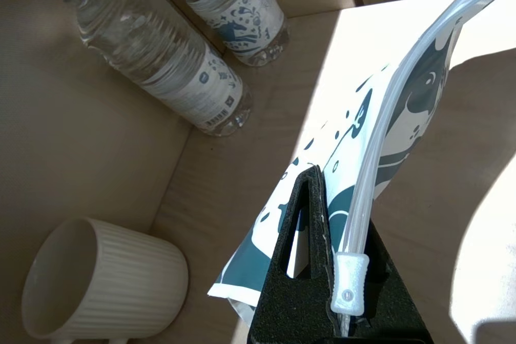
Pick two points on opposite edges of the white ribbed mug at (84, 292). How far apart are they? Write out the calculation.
Real size: about 12.3 cm
Edge pixels: (28, 275), (173, 319)
Size in pixels = sqrt((173 - 28)^2 + (319 - 275)^2) = 152 px
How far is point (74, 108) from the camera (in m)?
0.289
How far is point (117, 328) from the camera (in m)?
0.262
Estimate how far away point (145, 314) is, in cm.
27.4
